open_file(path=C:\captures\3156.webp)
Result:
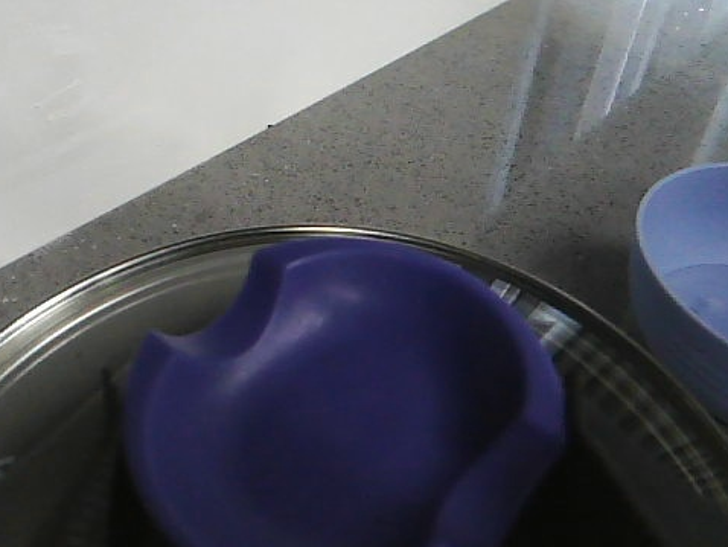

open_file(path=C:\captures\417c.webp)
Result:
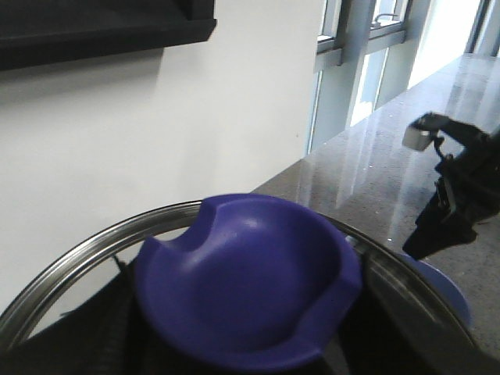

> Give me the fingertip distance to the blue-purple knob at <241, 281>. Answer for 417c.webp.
10 mm
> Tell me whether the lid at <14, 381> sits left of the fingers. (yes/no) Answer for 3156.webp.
Yes
